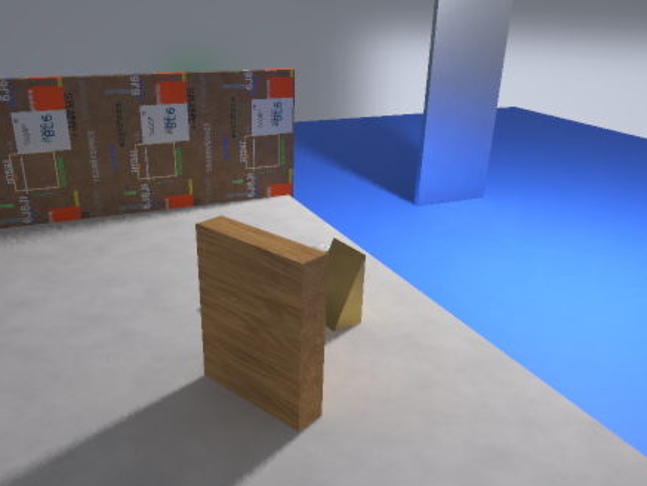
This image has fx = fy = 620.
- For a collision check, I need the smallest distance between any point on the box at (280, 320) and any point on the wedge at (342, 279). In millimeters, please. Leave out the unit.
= 160
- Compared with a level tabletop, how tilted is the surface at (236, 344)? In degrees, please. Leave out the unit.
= 90
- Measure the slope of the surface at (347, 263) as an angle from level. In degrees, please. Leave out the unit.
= 66
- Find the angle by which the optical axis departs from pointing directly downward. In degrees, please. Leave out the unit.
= 68
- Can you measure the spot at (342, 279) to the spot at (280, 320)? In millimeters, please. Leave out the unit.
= 263
